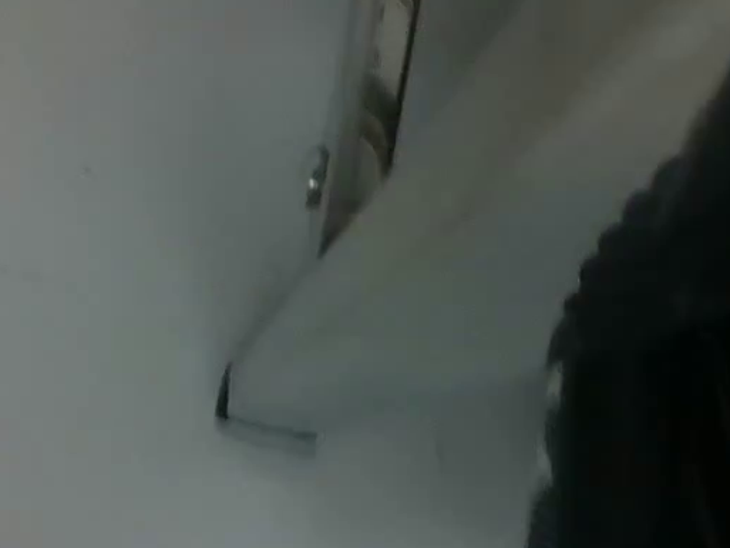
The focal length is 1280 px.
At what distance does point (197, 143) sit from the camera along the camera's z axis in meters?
0.272

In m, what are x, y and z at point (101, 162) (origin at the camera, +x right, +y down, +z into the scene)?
(-0.054, -0.023, 0.267)

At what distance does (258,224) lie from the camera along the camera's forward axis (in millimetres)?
272

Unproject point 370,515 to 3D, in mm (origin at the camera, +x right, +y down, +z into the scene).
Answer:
(1, 51, 266)

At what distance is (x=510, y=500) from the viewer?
0.896ft

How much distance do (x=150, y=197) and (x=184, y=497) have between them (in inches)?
2.46

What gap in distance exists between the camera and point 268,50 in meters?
0.279

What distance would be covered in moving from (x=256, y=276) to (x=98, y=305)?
0.033 meters

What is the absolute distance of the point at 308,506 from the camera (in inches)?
10.38

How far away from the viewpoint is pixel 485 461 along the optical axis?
0.274 meters

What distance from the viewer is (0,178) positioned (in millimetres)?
262

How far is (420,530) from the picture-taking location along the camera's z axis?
26.8cm

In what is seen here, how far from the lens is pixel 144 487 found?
25.7 centimetres

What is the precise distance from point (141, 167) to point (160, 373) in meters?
0.043

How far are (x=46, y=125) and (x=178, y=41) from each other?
0.033 m

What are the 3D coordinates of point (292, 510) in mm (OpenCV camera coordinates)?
(-15, 49, 263)
